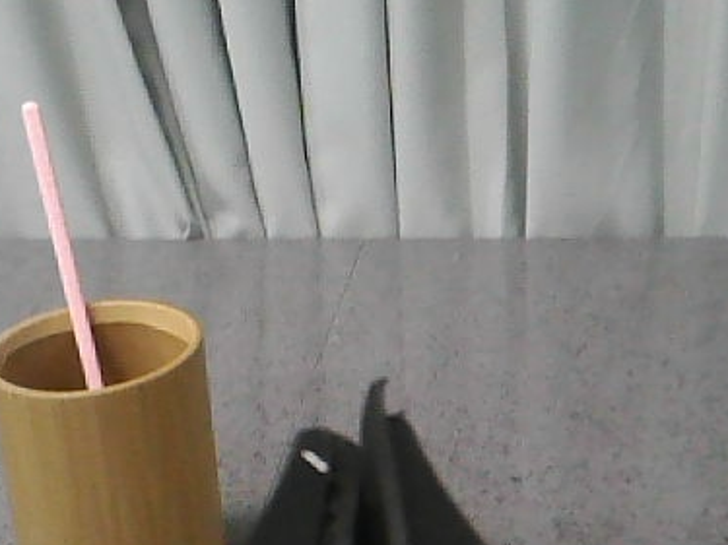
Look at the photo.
From the viewpoint of this photo, the chopstick located at (x=63, y=241) is 39.0 centimeters away.
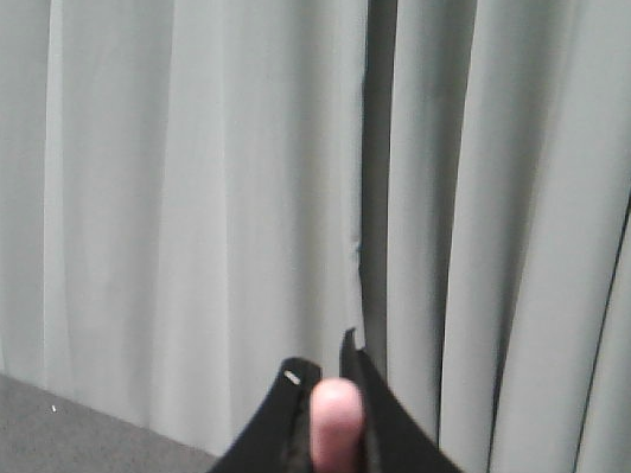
From the viewpoint of this photo, the pale pink chopstick located at (x=335, y=424) is 8.5 centimeters away.
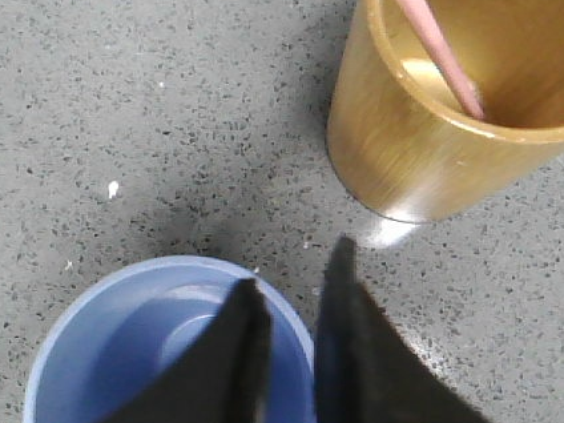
From the viewpoint of this photo, the smooth periwinkle-blue cup located at (x=97, y=357) is 21.3 centimeters away.
